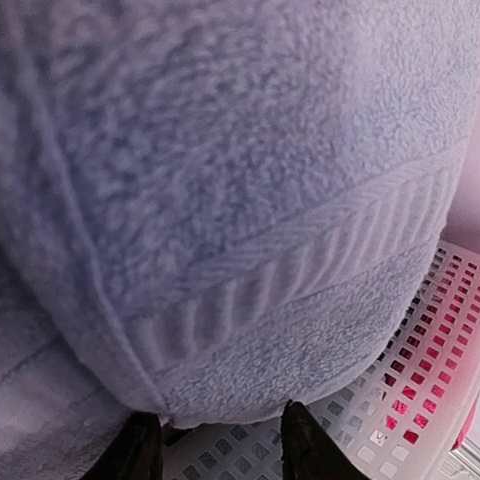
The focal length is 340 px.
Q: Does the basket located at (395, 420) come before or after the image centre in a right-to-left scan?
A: before
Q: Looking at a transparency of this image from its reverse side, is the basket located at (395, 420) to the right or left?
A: left
